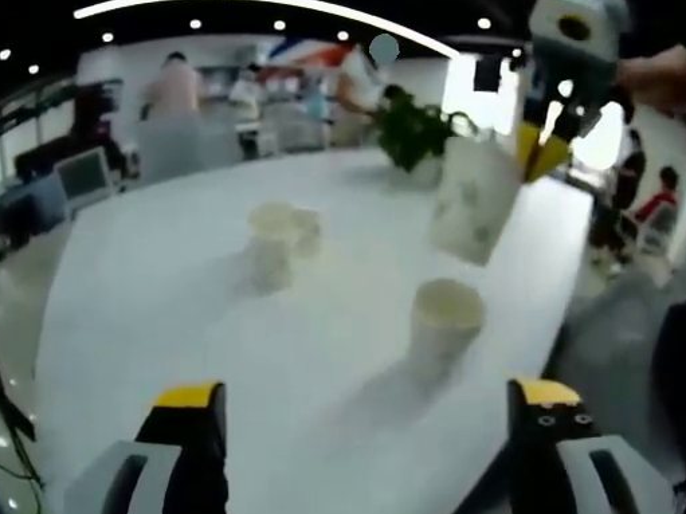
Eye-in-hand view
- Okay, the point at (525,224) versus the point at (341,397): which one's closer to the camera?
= point at (341,397)
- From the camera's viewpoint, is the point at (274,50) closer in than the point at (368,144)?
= No
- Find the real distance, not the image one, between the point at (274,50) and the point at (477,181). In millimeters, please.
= 5686
